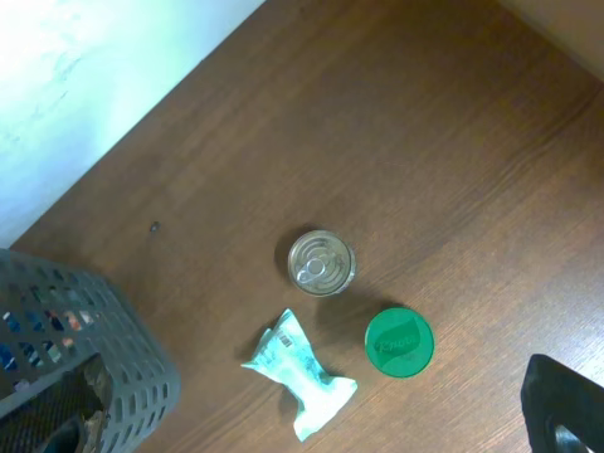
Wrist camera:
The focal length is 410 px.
Can you estimate how far point (274, 98) is from point (78, 97)?
a. 0.245 m b. 0.168 m
a
Find the distance between point (335, 257) and the camera.
a. 0.468 m b. 0.773 m c. 1.277 m d. 2.109 m
a
Between point (274, 98) and point (327, 278), which is further from where the shot was taken?
a. point (327, 278) b. point (274, 98)
b
depth from camera for point (483, 373)
a. 0.147 m b. 0.435 m c. 0.253 m
b
Report the depth value at point (78, 97).
a. 0.514 m b. 1.093 m
a
What's the 3D distance point (335, 257) to point (327, 278)?
0.026 m
Please estimate how far point (439, 305) lies from point (14, 91).
a. 0.315 m b. 1.497 m c. 0.530 m d. 0.891 m
c
In this picture, how far from the camera is point (14, 91)?
a. 0.741 m b. 0.458 m
b
